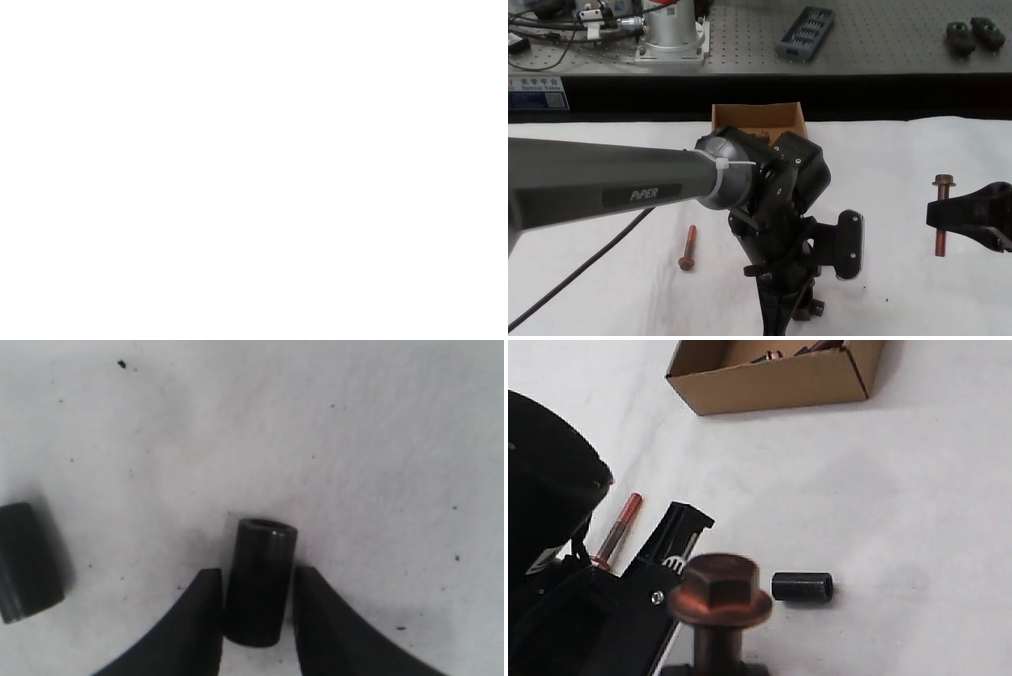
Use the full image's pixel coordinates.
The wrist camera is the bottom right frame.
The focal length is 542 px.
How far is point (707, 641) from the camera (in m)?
0.094
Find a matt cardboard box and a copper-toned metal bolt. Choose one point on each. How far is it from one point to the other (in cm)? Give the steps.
Matt cardboard box: at (773, 384), depth ≈ 38.0 cm
Copper-toned metal bolt: at (718, 587), depth ≈ 8.9 cm
Gap across the image ≈ 12.2 cm
Depth gap = 38.0 - 8.9 = 29.1 cm
Total distance = sqrt(gap across the image^2 + depth gap^2) = sqrt(12.2^2 + 29.1^2) = 31.6 cm
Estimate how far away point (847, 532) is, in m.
0.334
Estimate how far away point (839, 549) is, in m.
0.331
